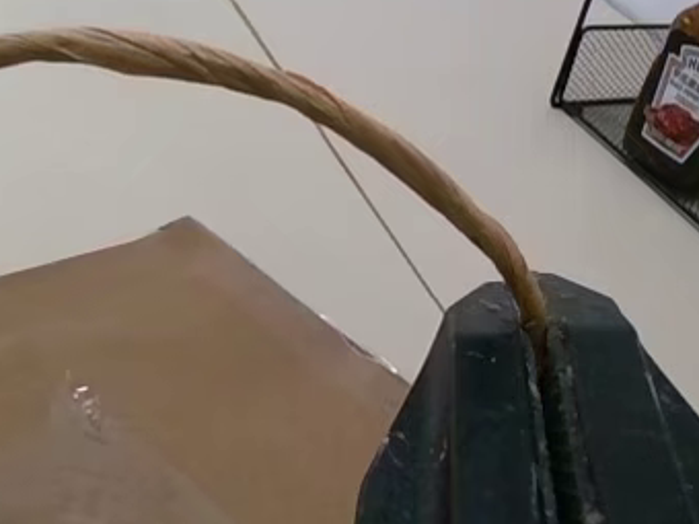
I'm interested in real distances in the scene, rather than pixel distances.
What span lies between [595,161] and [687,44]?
0.097 metres

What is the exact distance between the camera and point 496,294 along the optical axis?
3.35 inches

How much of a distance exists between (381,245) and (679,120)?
218mm

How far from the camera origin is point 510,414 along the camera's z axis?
6.7 cm

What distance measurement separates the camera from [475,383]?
0.070m

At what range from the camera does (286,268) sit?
39.3 cm

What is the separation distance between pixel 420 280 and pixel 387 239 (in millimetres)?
33

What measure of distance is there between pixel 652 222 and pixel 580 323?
437mm

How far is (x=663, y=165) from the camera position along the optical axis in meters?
0.505

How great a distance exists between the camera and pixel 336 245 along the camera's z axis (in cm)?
41.5

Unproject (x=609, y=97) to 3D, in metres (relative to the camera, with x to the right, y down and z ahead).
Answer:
(0.198, -0.126, 0.596)

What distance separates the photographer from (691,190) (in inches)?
19.83

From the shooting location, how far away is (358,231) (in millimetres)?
427

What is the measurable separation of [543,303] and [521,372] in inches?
0.45

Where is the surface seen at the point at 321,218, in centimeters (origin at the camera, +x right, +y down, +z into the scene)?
(-1.4, -2.3, 43.0)

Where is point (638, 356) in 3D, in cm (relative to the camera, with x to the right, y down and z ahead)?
(2.7, 0.9, 7.3)

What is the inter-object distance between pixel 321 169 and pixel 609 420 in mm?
407

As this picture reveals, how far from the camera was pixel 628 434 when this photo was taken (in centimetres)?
6.4
